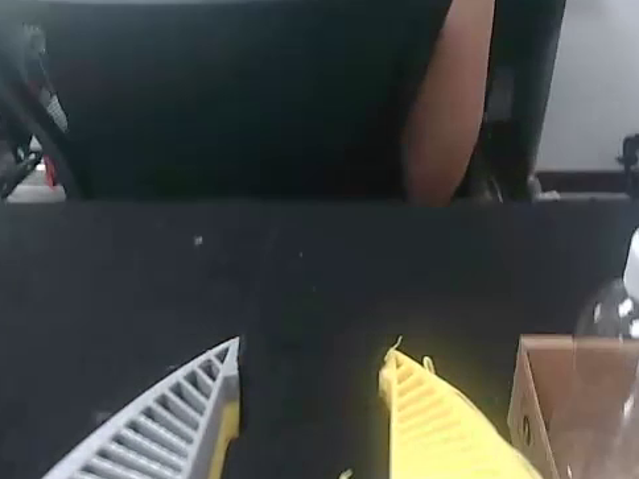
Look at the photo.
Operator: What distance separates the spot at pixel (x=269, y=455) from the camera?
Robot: 27.2 cm
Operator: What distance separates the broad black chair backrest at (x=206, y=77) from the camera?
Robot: 48.1 cm
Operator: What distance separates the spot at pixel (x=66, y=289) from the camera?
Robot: 37.8 cm
